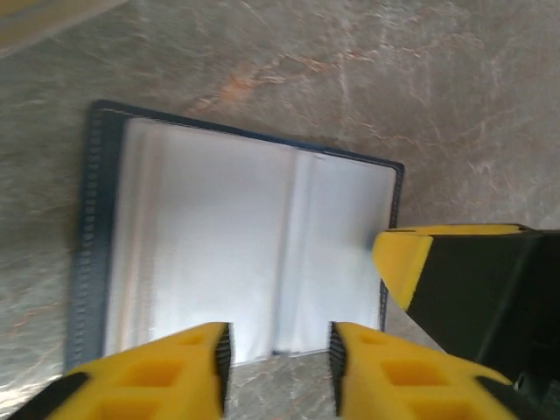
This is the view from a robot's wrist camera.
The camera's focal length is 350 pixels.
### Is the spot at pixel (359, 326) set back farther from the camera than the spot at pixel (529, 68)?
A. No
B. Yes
A. No

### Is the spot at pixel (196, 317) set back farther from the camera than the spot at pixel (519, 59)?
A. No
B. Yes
A. No

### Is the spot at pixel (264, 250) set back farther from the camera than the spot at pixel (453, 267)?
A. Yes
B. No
A. Yes

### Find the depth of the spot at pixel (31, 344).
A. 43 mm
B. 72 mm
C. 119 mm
C. 119 mm

